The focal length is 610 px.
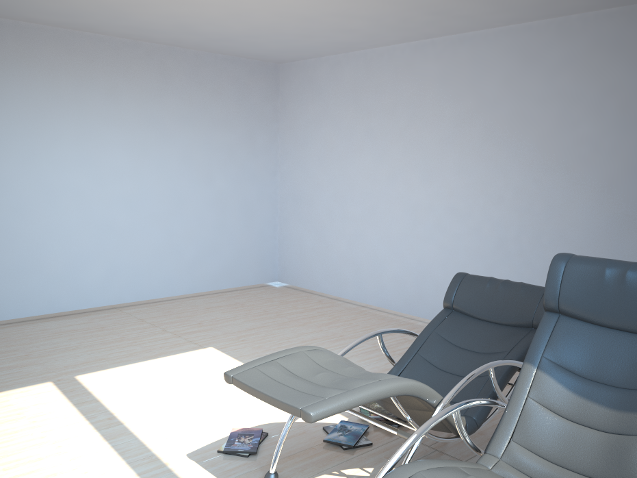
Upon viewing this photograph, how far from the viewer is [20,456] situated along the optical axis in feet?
11.1

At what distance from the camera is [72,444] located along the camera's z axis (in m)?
3.52

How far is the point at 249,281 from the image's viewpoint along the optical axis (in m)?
8.02

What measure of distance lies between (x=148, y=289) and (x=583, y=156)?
15.8 feet

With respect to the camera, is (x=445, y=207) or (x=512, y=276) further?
(x=445, y=207)

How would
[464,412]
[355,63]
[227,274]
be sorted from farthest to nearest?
1. [227,274]
2. [355,63]
3. [464,412]

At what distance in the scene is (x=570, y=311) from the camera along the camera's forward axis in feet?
9.11

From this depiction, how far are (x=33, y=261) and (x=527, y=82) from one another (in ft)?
16.7

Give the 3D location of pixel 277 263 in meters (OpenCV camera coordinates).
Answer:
(-0.56, 0.34, 8.31)

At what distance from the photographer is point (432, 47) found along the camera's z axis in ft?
20.3

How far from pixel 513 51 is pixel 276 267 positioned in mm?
4198

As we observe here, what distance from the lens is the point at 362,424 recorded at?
3809mm

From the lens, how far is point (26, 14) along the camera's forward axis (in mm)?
5571

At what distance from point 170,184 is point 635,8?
16.3ft

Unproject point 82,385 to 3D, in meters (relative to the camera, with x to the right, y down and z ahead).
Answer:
(-1.73, 1.07, 4.46)

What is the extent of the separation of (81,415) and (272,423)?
1.25 metres

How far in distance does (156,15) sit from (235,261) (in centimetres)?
330

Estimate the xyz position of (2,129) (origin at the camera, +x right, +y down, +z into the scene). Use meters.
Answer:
(-3.03, -1.05, 5.86)

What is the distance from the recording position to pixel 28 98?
5.99 m

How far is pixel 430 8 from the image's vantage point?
5014 millimetres

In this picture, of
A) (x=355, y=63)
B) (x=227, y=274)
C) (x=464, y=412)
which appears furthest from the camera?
(x=227, y=274)

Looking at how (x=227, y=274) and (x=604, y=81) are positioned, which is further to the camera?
(x=227, y=274)

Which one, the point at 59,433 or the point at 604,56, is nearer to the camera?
the point at 59,433
